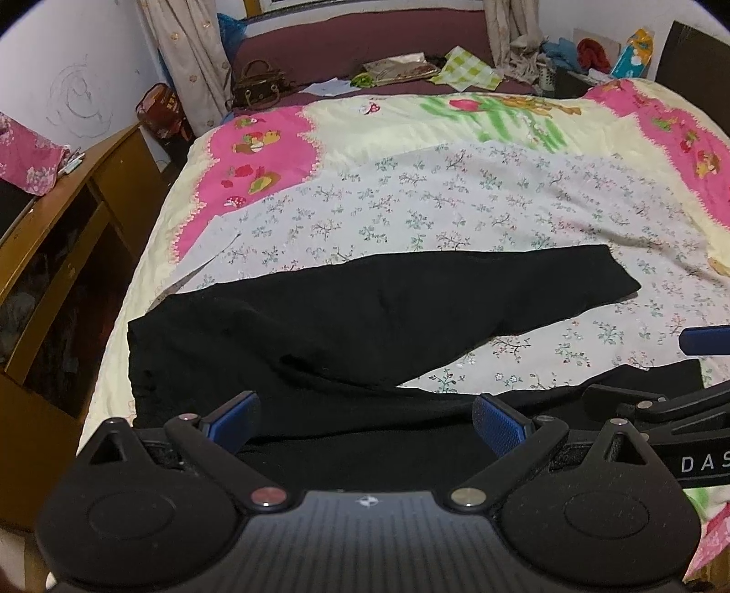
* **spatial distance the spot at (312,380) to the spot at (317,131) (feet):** 2.1
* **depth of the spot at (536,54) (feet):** 4.6
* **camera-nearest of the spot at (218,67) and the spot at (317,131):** spot at (317,131)
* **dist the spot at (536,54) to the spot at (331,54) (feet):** 4.0
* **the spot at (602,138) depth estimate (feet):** 2.3
